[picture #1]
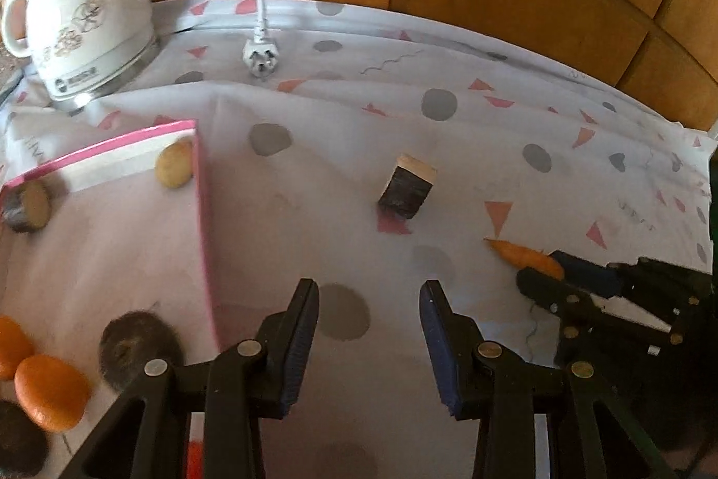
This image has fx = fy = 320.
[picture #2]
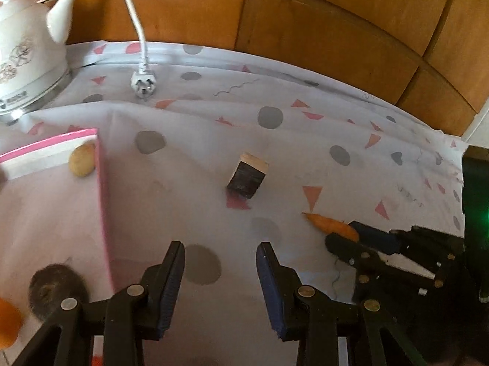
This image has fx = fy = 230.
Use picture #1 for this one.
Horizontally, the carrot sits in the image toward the right.
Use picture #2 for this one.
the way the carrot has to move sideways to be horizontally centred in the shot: left.
